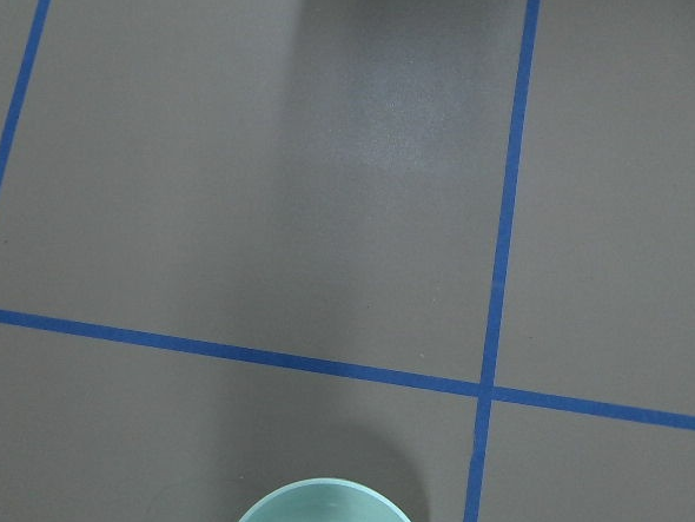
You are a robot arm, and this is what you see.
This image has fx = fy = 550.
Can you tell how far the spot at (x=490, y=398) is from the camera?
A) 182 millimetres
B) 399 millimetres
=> B) 399 millimetres
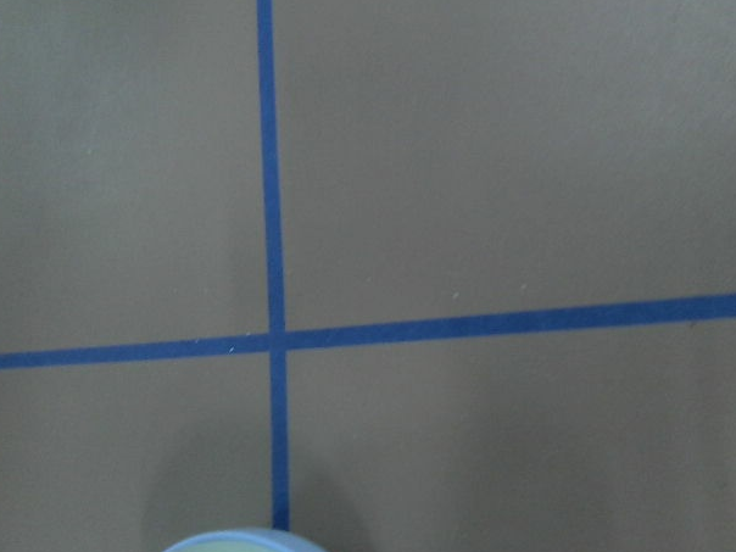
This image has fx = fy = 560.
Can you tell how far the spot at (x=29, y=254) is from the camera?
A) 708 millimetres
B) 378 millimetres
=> B) 378 millimetres
